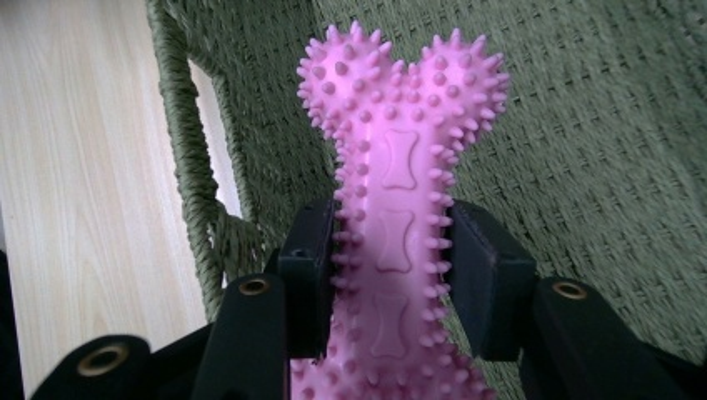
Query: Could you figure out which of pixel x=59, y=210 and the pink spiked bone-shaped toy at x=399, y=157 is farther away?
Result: Pixel x=59, y=210.
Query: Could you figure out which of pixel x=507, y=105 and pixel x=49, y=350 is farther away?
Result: Pixel x=49, y=350.
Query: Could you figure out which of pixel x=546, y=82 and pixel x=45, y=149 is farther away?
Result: Pixel x=45, y=149.
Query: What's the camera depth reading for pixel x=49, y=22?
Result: ~32.1 cm.
